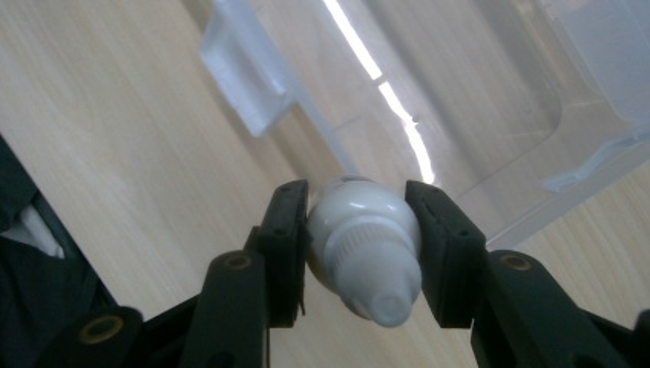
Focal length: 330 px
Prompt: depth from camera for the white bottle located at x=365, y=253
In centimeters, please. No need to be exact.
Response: 7 cm

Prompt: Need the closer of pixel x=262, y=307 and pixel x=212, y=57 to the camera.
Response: Pixel x=262, y=307

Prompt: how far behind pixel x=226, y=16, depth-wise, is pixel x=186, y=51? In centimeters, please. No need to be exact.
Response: 9 cm

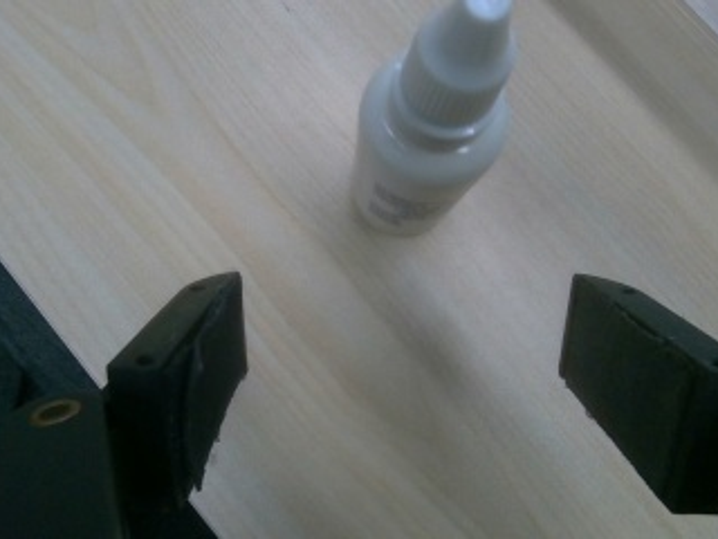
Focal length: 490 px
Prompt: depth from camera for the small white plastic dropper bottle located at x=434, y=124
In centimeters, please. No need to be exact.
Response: 8 cm

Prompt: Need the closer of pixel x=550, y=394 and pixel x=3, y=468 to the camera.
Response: Pixel x=3, y=468

